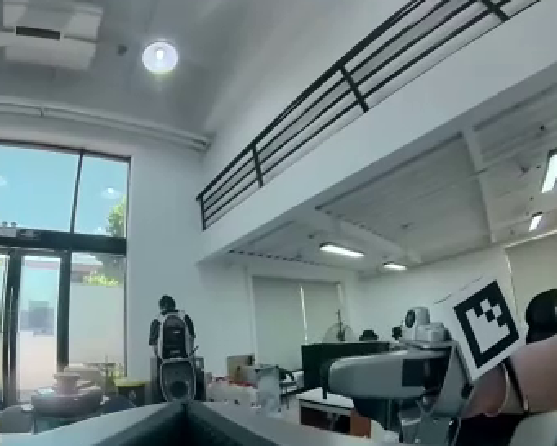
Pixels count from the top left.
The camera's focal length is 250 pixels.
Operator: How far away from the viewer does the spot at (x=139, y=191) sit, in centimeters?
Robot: Looks like 444.4 cm.
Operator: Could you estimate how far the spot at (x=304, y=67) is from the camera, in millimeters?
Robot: The camera is 3886 mm from the spot at (x=304, y=67).
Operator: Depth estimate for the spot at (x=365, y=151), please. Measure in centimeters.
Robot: It's 278.3 cm away.
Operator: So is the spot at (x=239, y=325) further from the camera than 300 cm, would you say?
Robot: Yes
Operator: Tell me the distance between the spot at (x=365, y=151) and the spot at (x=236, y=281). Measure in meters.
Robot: Roughly 3.638 m.
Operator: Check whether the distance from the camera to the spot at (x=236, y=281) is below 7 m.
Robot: Yes
